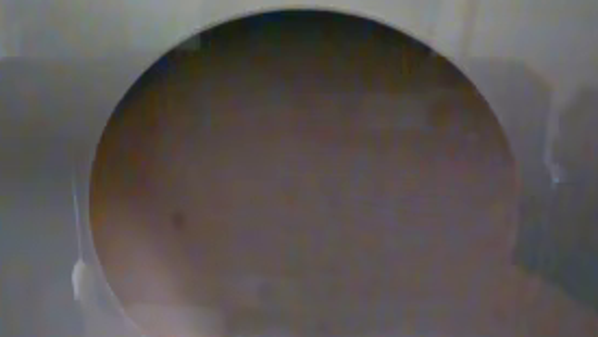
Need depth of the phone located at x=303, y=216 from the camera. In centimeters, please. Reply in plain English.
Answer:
The phone located at x=303, y=216 sits about 8.0 centimeters away.
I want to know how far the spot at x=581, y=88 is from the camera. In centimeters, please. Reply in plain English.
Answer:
About 7.4 centimeters from the camera.
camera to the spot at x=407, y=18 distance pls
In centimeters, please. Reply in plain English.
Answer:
I'd say 7.1 centimeters.
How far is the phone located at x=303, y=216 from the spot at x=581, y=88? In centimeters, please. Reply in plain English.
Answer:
3.3 centimeters or so.
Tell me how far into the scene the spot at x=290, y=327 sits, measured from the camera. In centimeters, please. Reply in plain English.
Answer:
I'd say 8.5 centimeters.
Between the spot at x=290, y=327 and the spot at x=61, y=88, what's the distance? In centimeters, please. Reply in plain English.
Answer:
Just about 3.8 centimeters.
